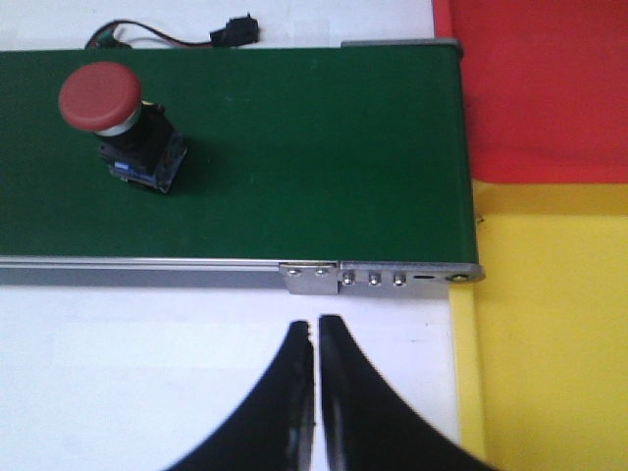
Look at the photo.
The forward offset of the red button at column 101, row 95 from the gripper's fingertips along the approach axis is 5.1 in.
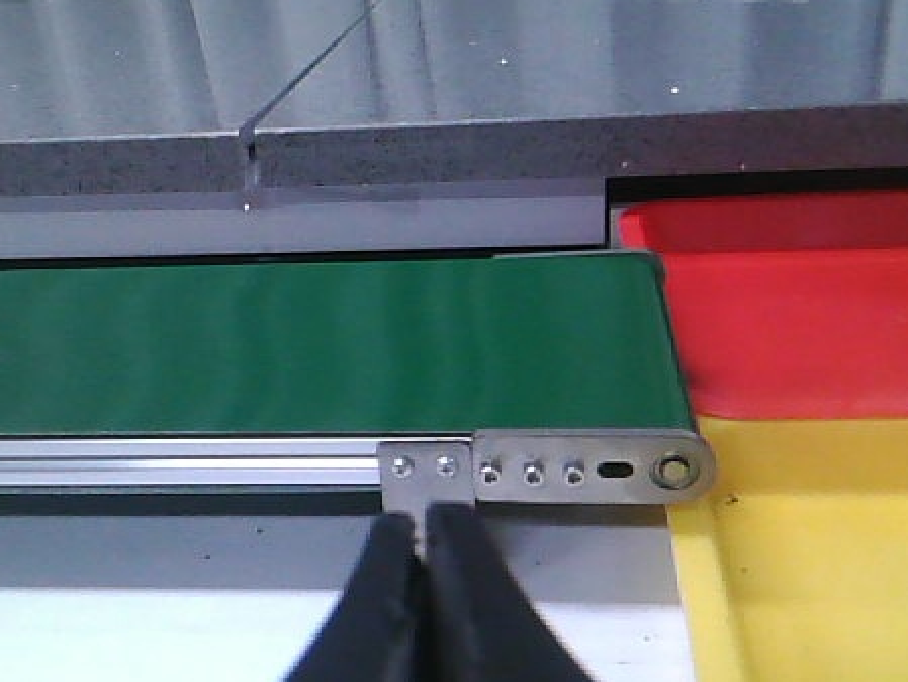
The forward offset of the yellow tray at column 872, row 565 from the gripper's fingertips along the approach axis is 8.4 in.
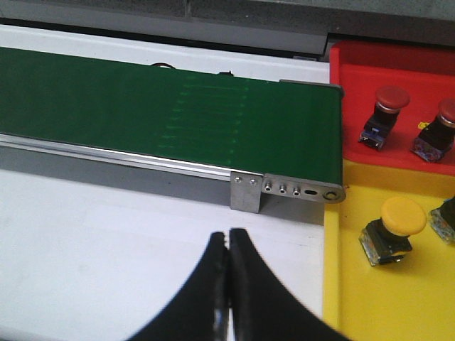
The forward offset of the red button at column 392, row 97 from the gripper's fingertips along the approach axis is 12.1 in.
